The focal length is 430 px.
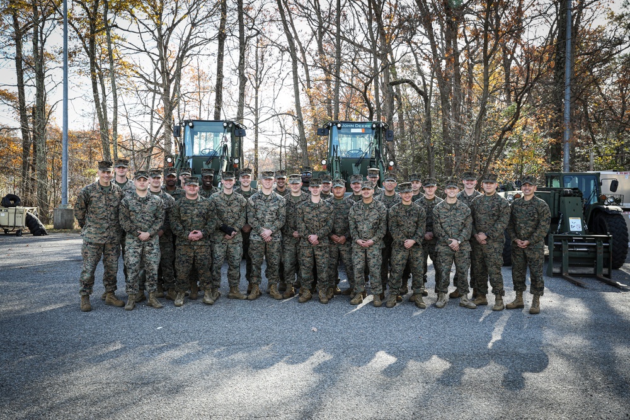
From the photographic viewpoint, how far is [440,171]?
20.3 meters

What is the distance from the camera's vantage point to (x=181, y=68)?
1952 cm

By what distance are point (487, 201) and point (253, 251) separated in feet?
11.4

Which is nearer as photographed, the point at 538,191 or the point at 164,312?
the point at 164,312

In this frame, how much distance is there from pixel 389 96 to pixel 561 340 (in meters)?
13.9

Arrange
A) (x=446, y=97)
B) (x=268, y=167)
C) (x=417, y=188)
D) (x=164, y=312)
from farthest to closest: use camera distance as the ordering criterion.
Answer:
(x=268, y=167) > (x=446, y=97) > (x=417, y=188) > (x=164, y=312)

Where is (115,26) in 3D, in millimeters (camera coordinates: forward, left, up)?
(18062, 8407, 7730)

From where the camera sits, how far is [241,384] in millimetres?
3562

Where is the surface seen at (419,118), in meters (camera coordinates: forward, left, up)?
(21.80, -5.30, 4.65)

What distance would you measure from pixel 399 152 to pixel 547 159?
7352 mm

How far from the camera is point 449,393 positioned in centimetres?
344

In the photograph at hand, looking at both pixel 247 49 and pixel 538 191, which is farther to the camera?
pixel 247 49

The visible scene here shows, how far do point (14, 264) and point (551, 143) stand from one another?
18.3m

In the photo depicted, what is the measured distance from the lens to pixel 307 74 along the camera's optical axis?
25.1m

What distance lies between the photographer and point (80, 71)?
18719mm

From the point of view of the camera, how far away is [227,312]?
568 centimetres

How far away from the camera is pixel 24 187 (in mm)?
21047

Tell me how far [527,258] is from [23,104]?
24.1 meters

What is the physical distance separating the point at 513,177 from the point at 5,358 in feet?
65.1

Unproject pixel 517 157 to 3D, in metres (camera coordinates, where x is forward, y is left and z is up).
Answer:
(18.20, -8.61, 2.22)

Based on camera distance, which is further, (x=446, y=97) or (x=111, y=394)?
(x=446, y=97)

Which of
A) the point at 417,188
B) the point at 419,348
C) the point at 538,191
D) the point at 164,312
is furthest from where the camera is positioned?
the point at 538,191

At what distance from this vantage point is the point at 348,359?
4.11 m
